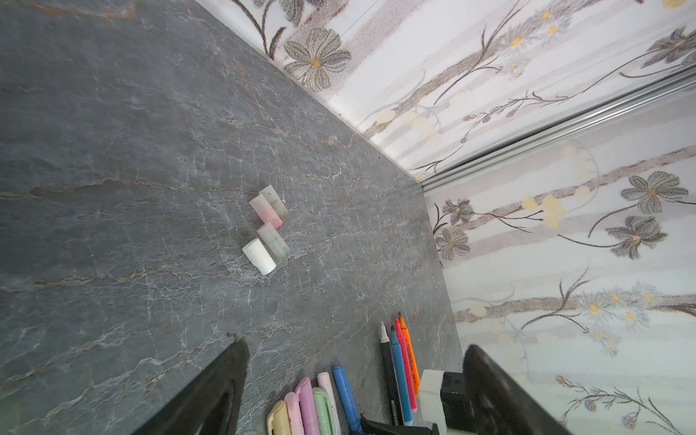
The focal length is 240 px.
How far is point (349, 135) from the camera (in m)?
0.476
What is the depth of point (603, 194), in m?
0.621
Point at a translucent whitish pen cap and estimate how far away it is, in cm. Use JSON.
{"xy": [255, 251], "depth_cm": 21.9}
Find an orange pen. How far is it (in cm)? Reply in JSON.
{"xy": [404, 330], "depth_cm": 40.6}
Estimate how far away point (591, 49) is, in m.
0.491
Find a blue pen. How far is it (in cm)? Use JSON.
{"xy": [397, 355], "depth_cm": 36.3}
